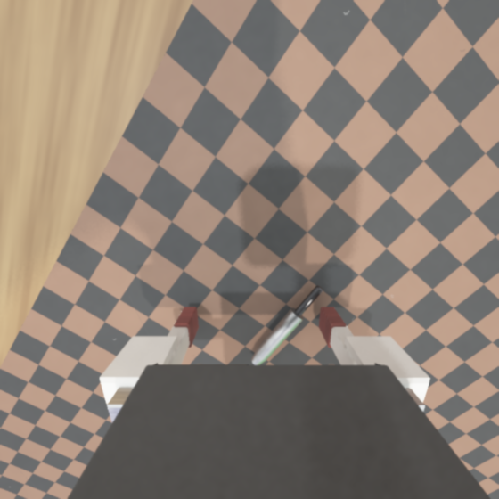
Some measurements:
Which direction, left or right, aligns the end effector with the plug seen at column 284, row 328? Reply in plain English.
I'm going with right.
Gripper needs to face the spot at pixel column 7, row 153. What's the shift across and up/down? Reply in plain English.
110 millimeters left and 77 millimeters up.
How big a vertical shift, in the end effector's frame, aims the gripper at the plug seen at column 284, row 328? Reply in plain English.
A correction of 5 millimeters down.
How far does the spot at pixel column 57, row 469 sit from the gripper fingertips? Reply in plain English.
Distance is 201 millimeters.
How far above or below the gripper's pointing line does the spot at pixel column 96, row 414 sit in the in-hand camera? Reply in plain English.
Moving 79 millimeters down aligns it.
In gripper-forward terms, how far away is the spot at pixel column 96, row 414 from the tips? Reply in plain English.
About 7 millimeters along the axis.
